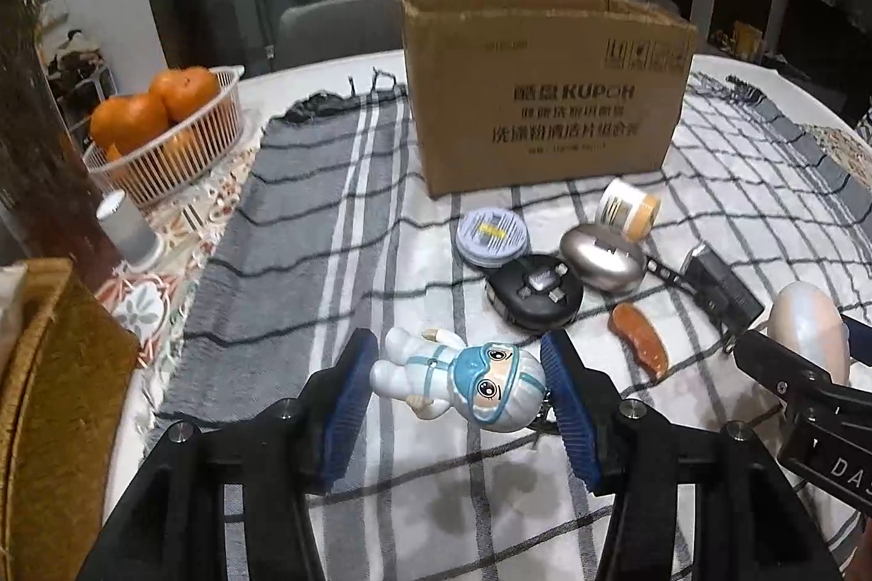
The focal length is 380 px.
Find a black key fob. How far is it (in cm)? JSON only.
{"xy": [536, 293], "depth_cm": 21.4}
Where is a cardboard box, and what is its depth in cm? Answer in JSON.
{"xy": [532, 85], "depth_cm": 24.8}
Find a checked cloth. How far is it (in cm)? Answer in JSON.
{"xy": [448, 518], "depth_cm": 15.0}
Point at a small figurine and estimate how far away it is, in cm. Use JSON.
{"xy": [495, 382], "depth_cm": 10.0}
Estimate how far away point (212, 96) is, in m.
0.344
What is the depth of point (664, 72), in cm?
25.0
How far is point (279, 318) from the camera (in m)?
0.235
